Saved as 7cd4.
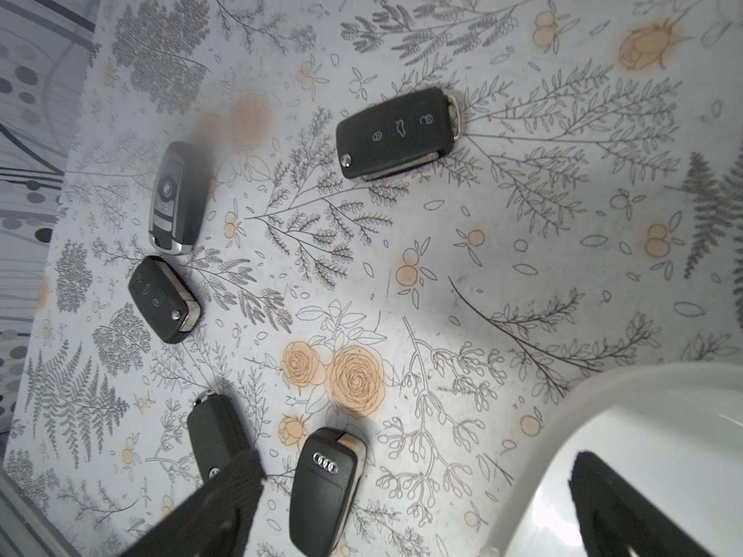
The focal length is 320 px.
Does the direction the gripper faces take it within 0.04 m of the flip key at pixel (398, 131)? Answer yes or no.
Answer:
no
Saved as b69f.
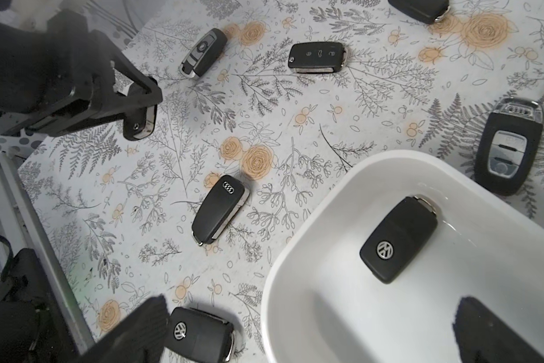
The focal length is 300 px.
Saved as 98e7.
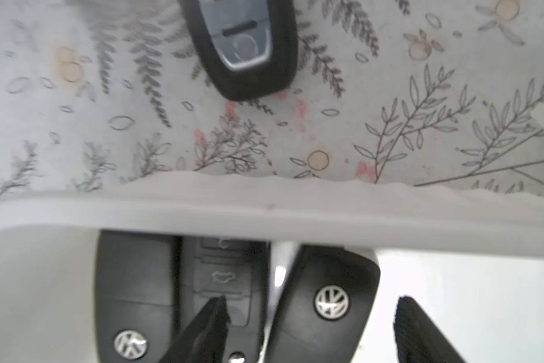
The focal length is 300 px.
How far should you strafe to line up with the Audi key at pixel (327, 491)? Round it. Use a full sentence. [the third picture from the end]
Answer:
Lining my fingers up with the Audi key at pixel (327, 491) takes a sideways move of 0.05 m left.
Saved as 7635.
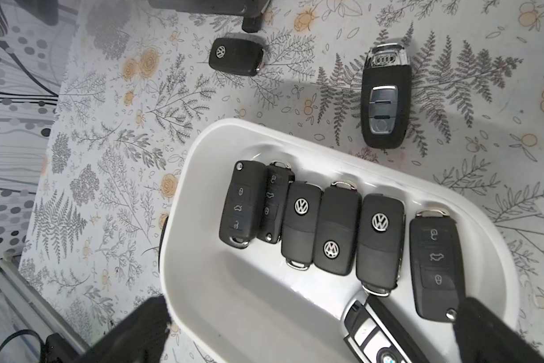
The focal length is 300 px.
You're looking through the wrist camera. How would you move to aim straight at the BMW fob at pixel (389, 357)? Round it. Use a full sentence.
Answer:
The lateral and vertical move bringing the gripper in line with the BMW fob at pixel (389, 357) is 0.05 m right and 0.13 m down.
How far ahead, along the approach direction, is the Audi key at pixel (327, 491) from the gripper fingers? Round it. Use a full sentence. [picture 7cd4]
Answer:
Projected onto the approach axis, the distance from the fingertips to the Audi key at pixel (327, 491) comes to 0.04 m.
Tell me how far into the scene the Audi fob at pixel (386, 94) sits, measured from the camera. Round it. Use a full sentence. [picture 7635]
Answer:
Seen from the camera, the Audi fob at pixel (386, 94) lies at a depth of 0.23 m.
